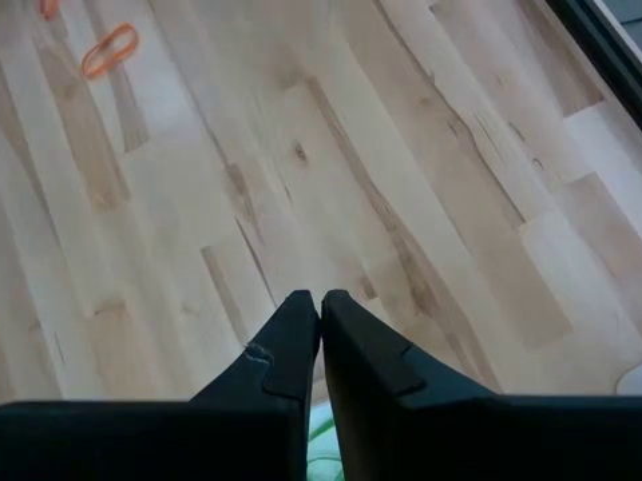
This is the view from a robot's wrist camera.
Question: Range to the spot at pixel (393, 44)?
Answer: Roughly 43.7 centimetres from the viewpoint.

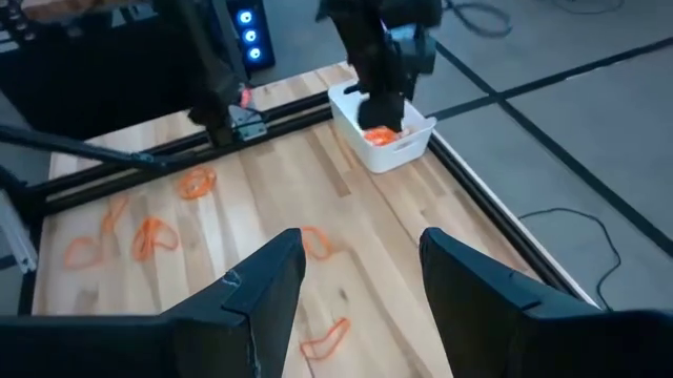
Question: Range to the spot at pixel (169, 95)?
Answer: Roughly 153.6 centimetres from the viewpoint.

